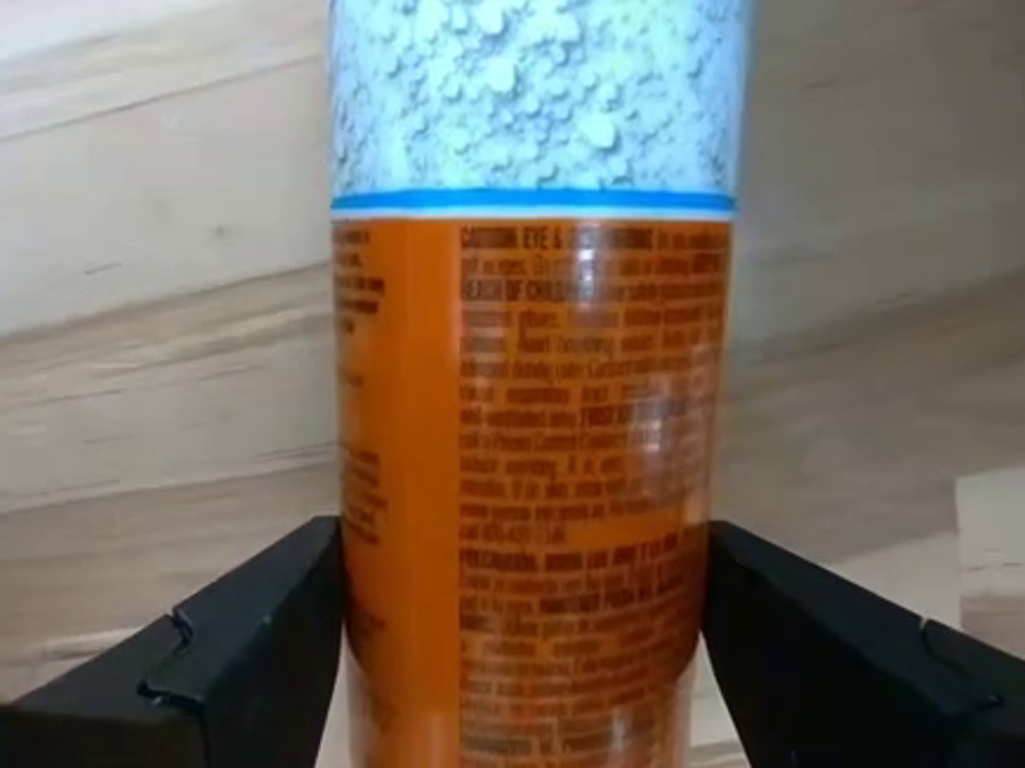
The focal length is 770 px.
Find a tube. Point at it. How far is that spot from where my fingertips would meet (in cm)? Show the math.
Where the fingertips would meet: pixel (539, 561), depth: about 11.0 cm
Tube: pixel (536, 585), depth: about 8.2 cm
Ahead = object depth - fingertip depth = 8.2 - 11.0 = -2.8 cm
Right of the fingertips: about -0.3 cm
Down from the fingertips: about -0.2 cm
Total distance = sqrt(ahead^2 + right^2 + down^2) = sqrt((-2.8)^2 + (-0.3)^2 + (-0.2)^2) = 2.8 cm
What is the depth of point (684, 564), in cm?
9.0
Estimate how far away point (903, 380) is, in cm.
12.7
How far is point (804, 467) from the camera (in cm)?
13.2
